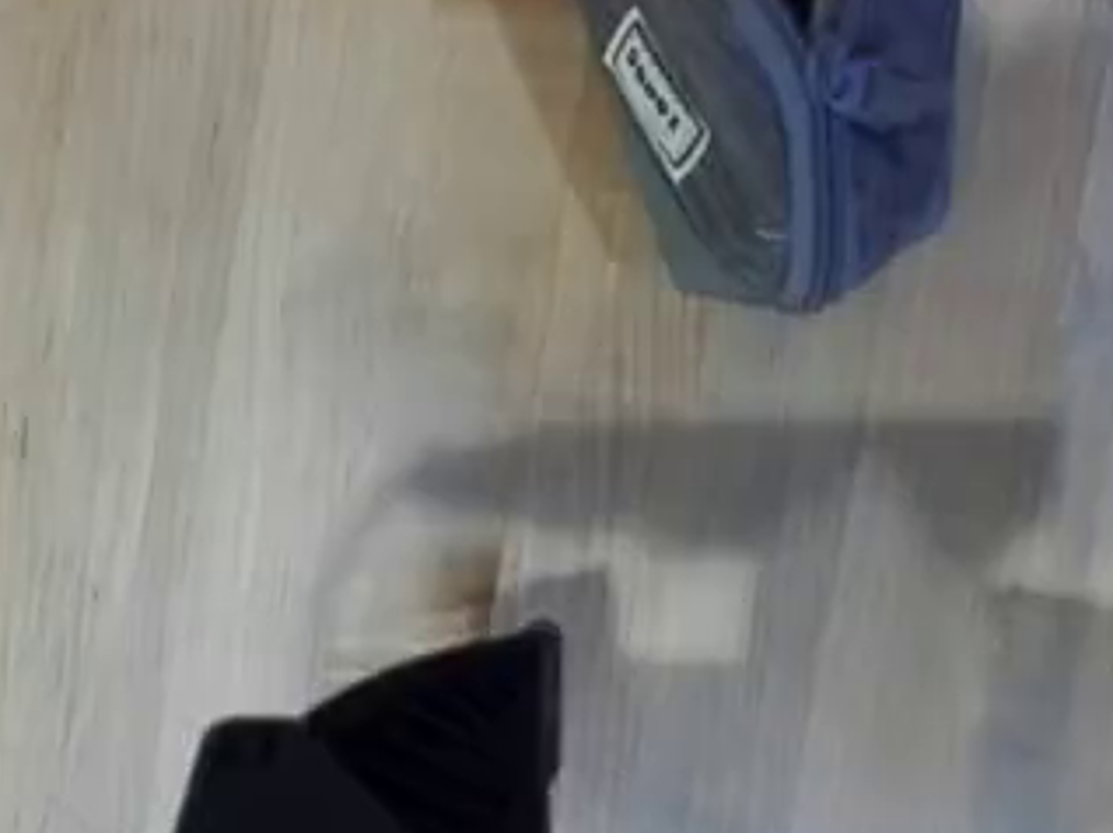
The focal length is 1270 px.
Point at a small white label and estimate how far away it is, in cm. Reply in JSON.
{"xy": [680, 134], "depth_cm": 31.0}
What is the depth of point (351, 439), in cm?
36.2
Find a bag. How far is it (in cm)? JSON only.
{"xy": [778, 54], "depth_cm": 26.2}
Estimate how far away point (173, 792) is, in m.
0.371
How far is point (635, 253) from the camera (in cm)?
35.1
